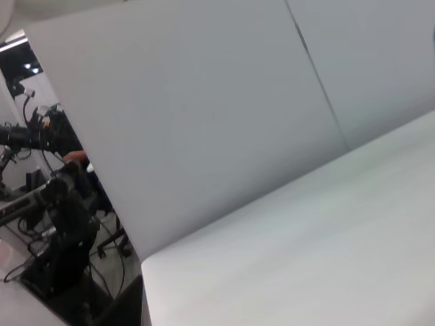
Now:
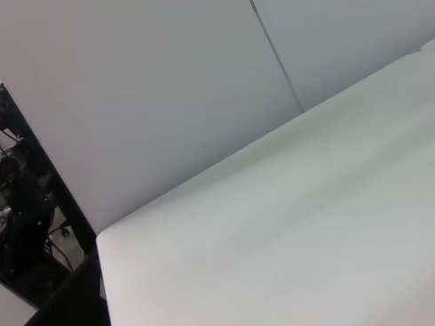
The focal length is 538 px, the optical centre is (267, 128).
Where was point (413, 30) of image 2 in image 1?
out of view
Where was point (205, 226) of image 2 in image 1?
[250, 261]
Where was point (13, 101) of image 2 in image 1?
[71, 126]
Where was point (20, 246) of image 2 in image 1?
[61, 266]
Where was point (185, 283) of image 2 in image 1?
[231, 317]
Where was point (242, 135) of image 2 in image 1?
[287, 171]
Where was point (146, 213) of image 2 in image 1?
[190, 242]
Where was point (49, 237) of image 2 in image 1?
[89, 258]
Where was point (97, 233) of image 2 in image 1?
[142, 259]
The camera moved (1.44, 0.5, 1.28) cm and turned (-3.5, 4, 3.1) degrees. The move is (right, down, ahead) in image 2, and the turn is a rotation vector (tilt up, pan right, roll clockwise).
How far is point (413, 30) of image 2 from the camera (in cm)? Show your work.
Same point in image 1: out of view, so can't triangulate
Depth ≈ 99.6 cm
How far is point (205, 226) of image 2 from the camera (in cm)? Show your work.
Same point in image 1: (250, 261)
Lens distortion: small
Corrected for the turn = (250, 261) rotated by (3.5, -4, -3.1) degrees = (219, 229)
Shift in x = 219 − 205 = 14 px
Pixels from centre = 219 − 267 = -48 px
Depth = (focal length × move right − pixels from centre × move ahead) ÷ shift = (538 × 1.44 − (-48) × 1.28) ÷ 14 = (774.72 − (-61.44)) ÷ 14 = 836.16 ÷ 14 = 59.7 cm
